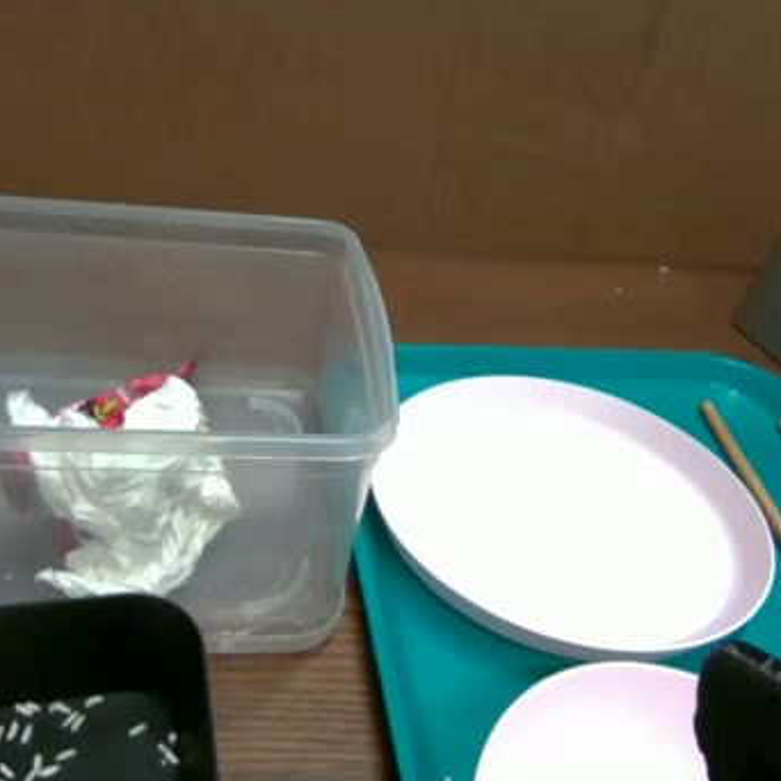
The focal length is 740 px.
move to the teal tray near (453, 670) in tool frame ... right 0.041 m, down 0.144 m, forward 0.141 m
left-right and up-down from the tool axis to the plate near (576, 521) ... right 0.110 m, down 0.133 m
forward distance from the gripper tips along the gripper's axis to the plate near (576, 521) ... 0.225 m
